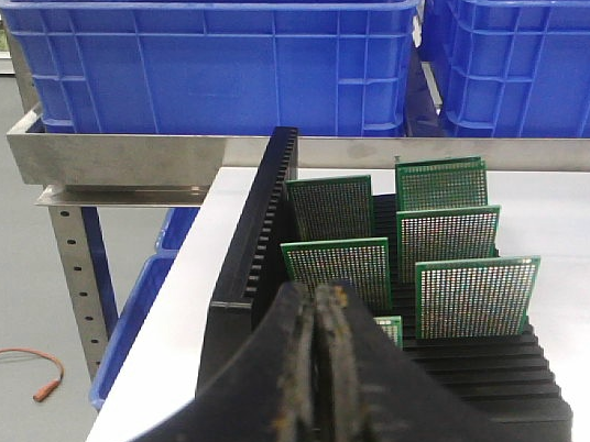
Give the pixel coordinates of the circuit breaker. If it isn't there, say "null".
null

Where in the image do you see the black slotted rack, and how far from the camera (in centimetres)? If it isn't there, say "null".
(x=244, y=252), 29.5 centimetres

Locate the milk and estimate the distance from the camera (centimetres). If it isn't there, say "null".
null

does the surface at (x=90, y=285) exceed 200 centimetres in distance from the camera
No.

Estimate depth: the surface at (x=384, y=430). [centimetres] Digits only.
6.4

